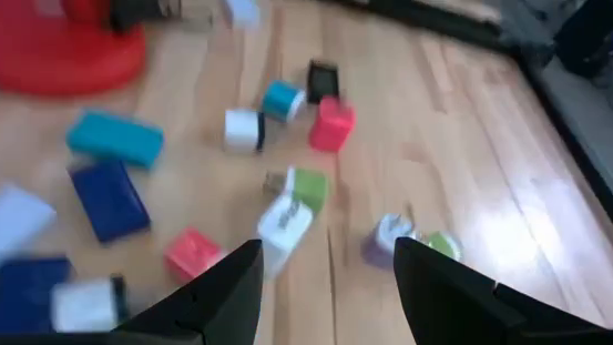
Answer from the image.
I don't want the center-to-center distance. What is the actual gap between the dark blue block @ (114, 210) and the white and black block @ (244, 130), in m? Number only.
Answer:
0.082
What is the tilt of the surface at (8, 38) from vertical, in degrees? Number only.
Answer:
87
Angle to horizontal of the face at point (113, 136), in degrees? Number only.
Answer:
1
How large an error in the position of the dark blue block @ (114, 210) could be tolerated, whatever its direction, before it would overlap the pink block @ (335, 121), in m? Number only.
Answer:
0.164
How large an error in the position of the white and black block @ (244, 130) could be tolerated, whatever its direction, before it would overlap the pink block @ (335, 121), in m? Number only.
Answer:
0.050
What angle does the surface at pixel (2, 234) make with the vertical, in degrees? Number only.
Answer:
87
